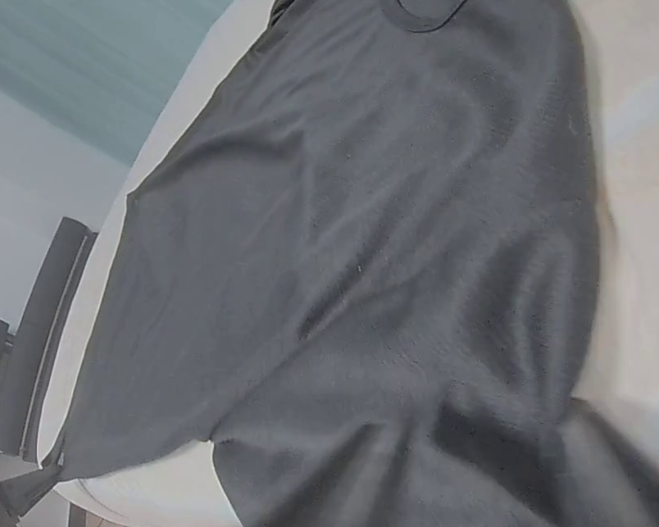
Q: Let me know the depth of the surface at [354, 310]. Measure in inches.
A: The depth is 5.5 inches.
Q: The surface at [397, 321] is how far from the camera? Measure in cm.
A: 13.5 centimeters or so.
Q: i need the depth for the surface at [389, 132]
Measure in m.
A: The depth is 0.168 meters.
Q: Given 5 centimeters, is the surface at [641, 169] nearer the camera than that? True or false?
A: False.
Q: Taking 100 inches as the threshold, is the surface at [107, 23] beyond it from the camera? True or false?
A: False.
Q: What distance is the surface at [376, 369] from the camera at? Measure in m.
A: Somewhere near 0.143 meters.
